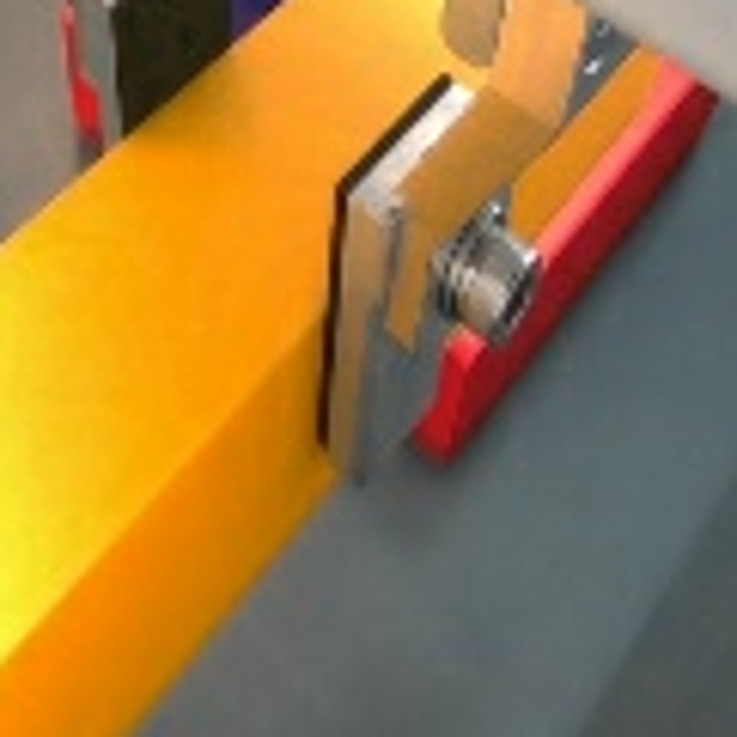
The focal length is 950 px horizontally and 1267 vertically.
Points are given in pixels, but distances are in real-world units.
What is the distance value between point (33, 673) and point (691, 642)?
29.8 cm

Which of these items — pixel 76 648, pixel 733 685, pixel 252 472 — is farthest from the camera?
pixel 733 685

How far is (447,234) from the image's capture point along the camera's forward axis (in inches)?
4.56

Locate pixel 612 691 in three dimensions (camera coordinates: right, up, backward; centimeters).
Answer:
(8.9, -9.0, -35.9)

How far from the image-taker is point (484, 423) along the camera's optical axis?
16.77 inches

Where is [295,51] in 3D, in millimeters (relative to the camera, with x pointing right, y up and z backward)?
(-12, 37, -156)

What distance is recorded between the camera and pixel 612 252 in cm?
48.9

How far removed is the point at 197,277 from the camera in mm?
128

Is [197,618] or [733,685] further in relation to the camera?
[733,685]

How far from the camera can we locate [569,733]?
14.09 inches

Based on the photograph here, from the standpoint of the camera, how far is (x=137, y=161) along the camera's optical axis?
5.45 inches

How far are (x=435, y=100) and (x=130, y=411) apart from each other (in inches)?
1.88

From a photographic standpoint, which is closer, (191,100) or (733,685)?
(191,100)

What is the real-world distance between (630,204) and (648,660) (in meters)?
0.177

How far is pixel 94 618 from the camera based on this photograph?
10.9 centimetres

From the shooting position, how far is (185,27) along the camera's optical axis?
0.493 feet

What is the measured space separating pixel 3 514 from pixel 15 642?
0.50 inches

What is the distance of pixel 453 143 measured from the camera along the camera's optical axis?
0.396ft

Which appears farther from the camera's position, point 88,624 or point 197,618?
point 197,618

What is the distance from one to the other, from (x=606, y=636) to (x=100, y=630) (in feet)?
0.990

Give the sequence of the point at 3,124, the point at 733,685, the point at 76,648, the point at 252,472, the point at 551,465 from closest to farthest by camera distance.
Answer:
the point at 76,648 < the point at 252,472 < the point at 733,685 < the point at 551,465 < the point at 3,124

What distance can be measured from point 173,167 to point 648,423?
338 millimetres

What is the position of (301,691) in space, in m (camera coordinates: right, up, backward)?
(-0.025, -0.090, -0.349)
